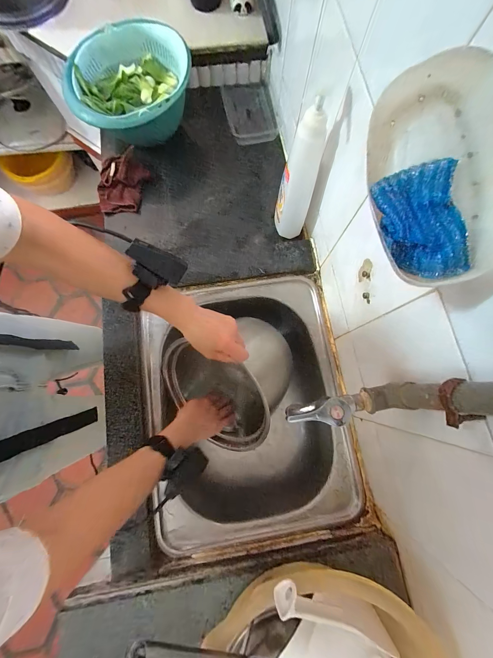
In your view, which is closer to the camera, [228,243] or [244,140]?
[228,243]

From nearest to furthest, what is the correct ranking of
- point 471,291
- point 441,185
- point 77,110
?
1. point 441,185
2. point 471,291
3. point 77,110

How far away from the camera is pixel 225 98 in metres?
0.641

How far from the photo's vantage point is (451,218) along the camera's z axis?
0.599 ft

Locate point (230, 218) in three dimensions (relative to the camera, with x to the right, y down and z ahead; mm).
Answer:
(-39, -260, 583)

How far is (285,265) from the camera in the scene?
1.731 ft

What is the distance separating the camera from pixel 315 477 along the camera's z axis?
1.788 ft

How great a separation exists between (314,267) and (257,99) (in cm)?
50.2

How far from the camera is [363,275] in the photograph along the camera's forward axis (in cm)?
35.1

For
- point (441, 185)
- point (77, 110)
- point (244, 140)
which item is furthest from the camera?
point (244, 140)

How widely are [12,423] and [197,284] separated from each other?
38.1 cm

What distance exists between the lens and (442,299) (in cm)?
23.2

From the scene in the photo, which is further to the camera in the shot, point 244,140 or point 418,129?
point 244,140

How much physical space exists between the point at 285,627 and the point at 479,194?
54.8 centimetres

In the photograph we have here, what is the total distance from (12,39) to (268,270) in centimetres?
92.9

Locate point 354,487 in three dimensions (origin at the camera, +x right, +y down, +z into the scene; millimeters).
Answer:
(200, 292, 457)

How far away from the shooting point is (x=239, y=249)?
547 millimetres

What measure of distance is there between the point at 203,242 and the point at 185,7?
0.588 meters

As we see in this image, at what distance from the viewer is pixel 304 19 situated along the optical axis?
2.065 feet

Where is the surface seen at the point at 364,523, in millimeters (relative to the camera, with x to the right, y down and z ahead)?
(206, 340, 433)

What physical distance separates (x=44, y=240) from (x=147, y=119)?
1.325ft

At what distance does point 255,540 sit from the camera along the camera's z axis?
1.429 ft

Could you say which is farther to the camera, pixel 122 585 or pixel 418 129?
pixel 122 585
